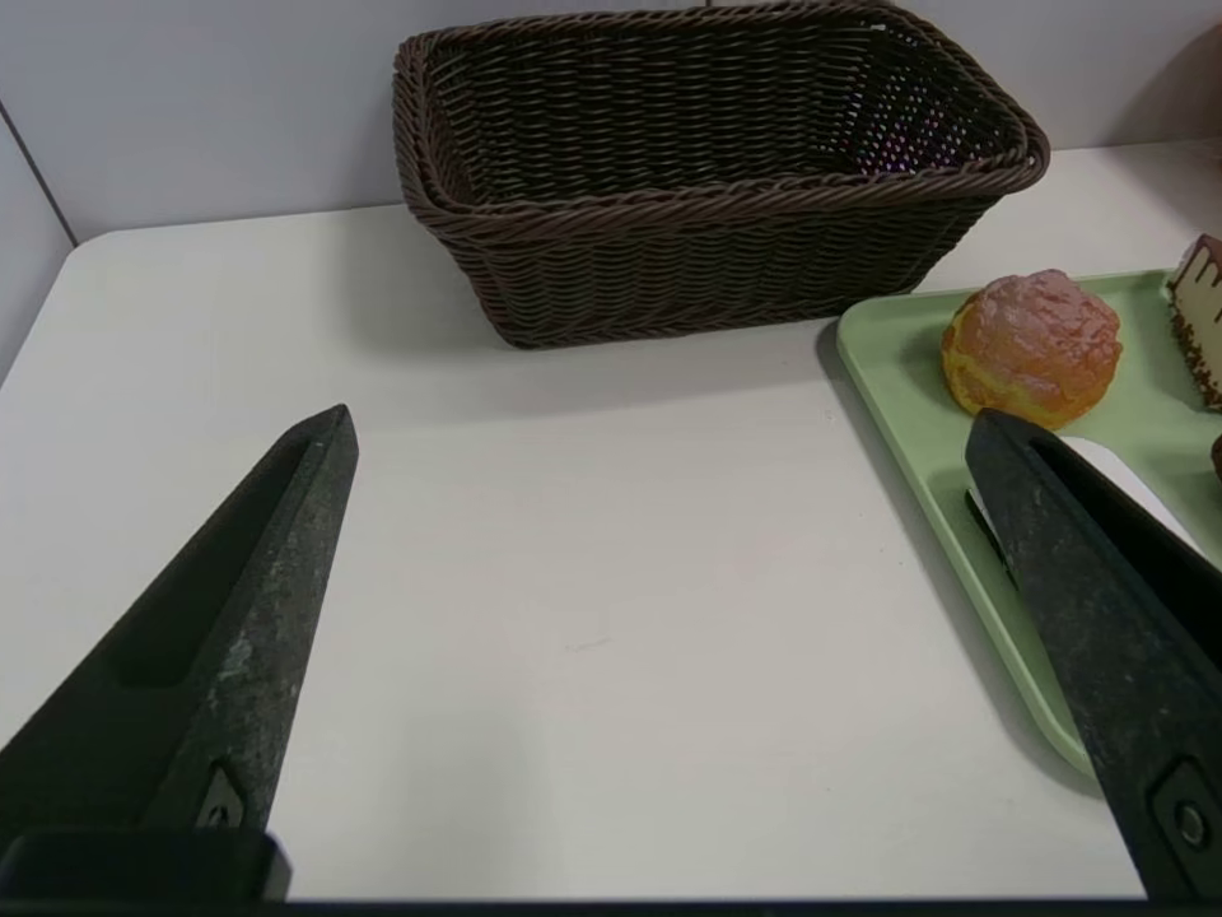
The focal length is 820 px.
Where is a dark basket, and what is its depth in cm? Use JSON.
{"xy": [814, 189], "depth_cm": 34.2}
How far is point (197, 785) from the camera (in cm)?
7.1
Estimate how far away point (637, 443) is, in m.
0.381
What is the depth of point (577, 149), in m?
0.500
